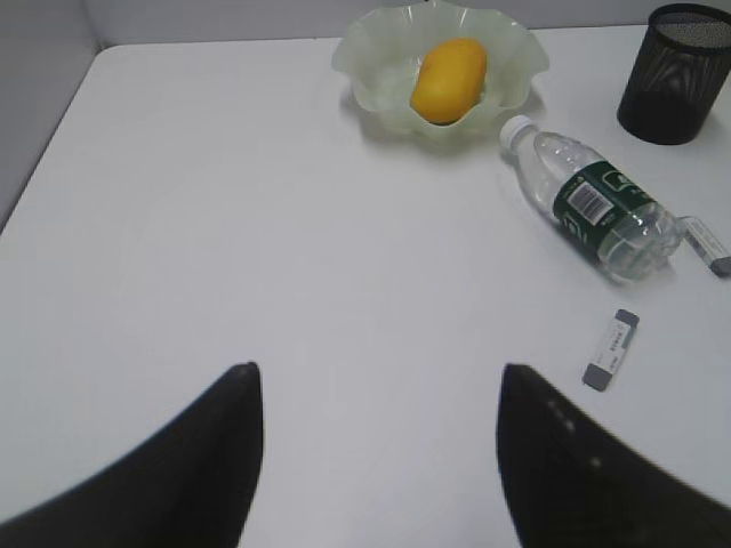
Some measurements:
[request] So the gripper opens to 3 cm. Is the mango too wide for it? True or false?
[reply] True
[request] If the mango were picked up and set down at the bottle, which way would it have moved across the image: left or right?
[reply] Right
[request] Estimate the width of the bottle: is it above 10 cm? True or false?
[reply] False
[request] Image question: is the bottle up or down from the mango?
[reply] Down
